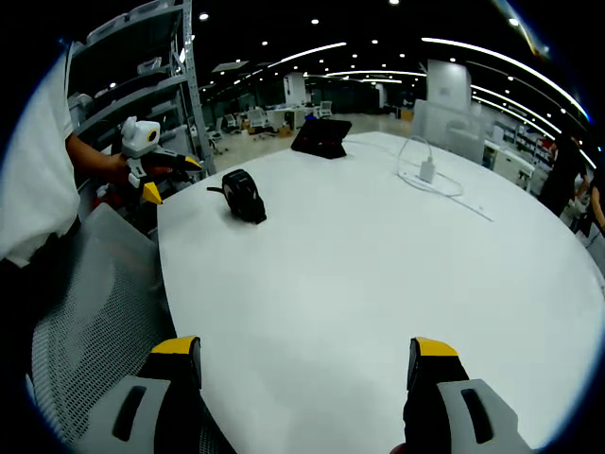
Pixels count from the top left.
The 3D distance between the point at (373, 257) and the point at (204, 210) comes to 0.365 m.
Of the point at (214, 387) and the point at (373, 257), the one nearer the lens is the point at (214, 387).
The depth of the point at (383, 368) is 0.152 m.
